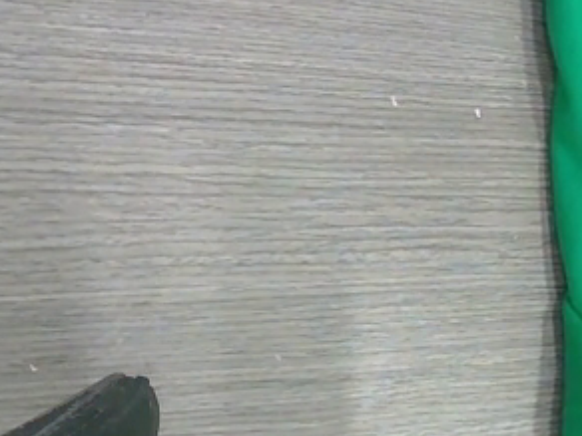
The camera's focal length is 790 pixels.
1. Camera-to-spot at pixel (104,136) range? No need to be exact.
0.26 metres
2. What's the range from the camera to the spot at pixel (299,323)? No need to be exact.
0.27 metres
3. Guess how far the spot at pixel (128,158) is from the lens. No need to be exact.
0.26 metres
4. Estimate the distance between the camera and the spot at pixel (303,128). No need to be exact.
0.28 metres
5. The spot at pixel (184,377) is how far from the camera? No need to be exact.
0.26 metres
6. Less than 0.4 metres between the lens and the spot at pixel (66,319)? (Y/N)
Y
